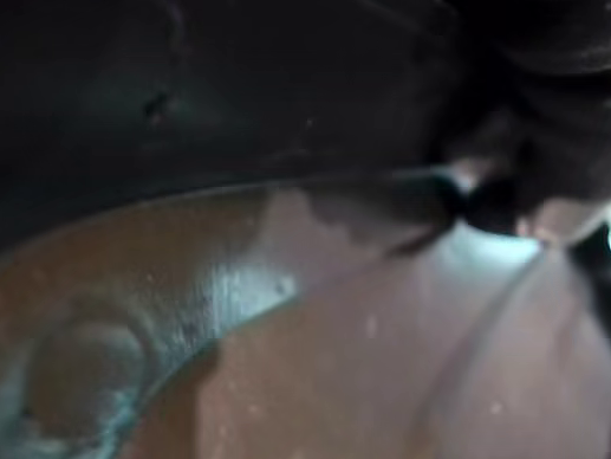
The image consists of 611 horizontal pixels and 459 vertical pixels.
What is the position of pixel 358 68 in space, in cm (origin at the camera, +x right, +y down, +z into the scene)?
(1.0, -3.1, 7.0)

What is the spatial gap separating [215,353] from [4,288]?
0.109 feet

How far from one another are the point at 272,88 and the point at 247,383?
55mm

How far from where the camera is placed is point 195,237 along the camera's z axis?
69mm

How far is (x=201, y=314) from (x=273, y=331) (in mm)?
15

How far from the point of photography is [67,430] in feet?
0.17

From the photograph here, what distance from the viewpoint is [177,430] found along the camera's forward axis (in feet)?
0.20

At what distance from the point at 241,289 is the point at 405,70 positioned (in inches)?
2.20

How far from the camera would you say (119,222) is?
63 millimetres

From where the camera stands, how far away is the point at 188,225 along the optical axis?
6.9 centimetres

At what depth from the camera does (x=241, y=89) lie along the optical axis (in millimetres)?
63

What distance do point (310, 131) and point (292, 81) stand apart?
1.1 centimetres

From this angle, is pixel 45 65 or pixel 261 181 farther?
pixel 261 181

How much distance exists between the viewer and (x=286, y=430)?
69 mm

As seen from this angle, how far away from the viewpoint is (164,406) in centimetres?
6.0

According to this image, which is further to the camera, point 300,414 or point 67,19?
point 300,414

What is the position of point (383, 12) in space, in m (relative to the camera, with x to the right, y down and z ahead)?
(0.014, -0.038, 0.064)

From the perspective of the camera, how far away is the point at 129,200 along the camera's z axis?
0.211ft

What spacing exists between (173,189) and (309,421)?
0.174 ft

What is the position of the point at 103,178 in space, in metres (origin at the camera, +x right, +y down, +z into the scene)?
(-0.032, -0.008, 0.060)
